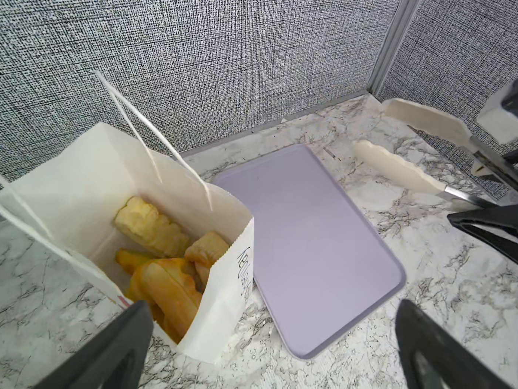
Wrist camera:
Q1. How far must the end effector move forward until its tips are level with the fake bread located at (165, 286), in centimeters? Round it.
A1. Approx. 12 centimeters.

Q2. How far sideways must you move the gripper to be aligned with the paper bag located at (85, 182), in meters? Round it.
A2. Just about 0.22 meters left.

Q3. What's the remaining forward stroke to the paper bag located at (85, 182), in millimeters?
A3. Around 197 millimeters to go.

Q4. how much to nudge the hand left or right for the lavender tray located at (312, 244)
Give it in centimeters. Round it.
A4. That's 9 centimeters right.

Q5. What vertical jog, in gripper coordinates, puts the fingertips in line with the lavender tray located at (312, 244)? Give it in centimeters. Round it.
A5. It's 26 centimeters down.

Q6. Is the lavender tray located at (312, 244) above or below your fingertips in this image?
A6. The lavender tray located at (312, 244) appears above the fingertips in the image.

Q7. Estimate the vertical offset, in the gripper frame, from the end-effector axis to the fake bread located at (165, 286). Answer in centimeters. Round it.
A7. Move the gripper 13 centimeters down.

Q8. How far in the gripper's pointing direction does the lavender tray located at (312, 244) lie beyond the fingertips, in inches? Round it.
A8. 13 inches forward.

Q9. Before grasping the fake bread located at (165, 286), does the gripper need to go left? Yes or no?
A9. Yes

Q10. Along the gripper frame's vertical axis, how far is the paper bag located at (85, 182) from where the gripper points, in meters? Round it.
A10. The gripper should go 0.05 meters down.

